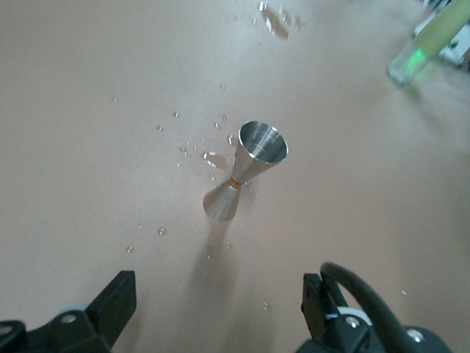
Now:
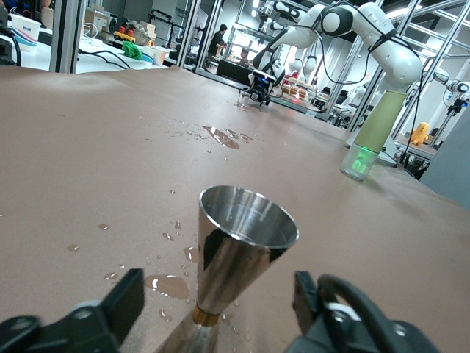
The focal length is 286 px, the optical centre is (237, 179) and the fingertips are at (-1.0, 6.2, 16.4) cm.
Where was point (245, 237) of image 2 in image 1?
[261, 149]
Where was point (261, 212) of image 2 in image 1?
[272, 138]
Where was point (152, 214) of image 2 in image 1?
[207, 106]
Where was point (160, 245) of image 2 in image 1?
[211, 132]
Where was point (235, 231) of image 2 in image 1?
[257, 144]
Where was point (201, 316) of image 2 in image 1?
[232, 183]
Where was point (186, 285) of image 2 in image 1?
[226, 161]
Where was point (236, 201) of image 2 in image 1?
[259, 129]
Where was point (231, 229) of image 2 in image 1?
[255, 143]
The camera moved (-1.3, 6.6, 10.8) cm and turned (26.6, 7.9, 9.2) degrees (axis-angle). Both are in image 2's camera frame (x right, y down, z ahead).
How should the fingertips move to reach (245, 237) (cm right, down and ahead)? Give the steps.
Same point in image 1: (261, 149)
Lens distortion: small
Corrected for the turn = (261, 149) rotated by (-26.6, -7.9, -9.2) degrees = (227, 286)
Disparity in y = 286 - 237 = 49 px
Pixels from centre = 286 - 179 = 107 px
Depth = (focal length * move down - pixels from centre * move ahead) / disparity = (286 * 6.6 - 107 * 10.8) / 49 = (1887.6 - 1155.6) / 49 = 732 / 49 = 14.9 cm
Right of the camera = (x - centre x) * depth / focal length = (245 - 237) * 14.9 / 286 = 0.4 cm
Down from the camera = (y - centre y) * depth / focal length = (237 - 179) * 14.9 / 286 = 3.0 cm
Offset = (right, down, depth) - fingertips = (0.4, 3.0, 14.9) - (-1.0, 6.2, 16.4) = (1.4, -3.2, -1.5) cm
Between the fingers? no
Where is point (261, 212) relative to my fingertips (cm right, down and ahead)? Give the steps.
Same point in image 1: (272, 138)
Lens distortion: small
Corrected for the turn = (272, 138) rotated by (-26.6, -7.9, -9.2) degrees = (236, 272)
Disparity in y = 272 - 212 = 60 px
Pixels from centre = 272 - 179 = 93 px
Depth = (focal length * move down - pixels from centre * move ahead) / disparity = (286 * 6.6 - 93 * 10.8) / 60 = (1887.6 - 1004.4) / 60 = 883.2 / 60 = 14.7 cm
Right of the camera = (x - centre x) * depth / focal length = (261 - 237) * 14.7 / 286 = 1.2 cm
Down from the camera = (y - centre y) * depth / focal length = (212 - 179) * 14.7 / 286 = 1.7 cm
Offset = (right, down, depth) - fingertips = (1.2, 1.7, 14.7) - (-1.0, 6.2, 16.4) = (2.2, -4.5, -1.7) cm
Between the fingers? no
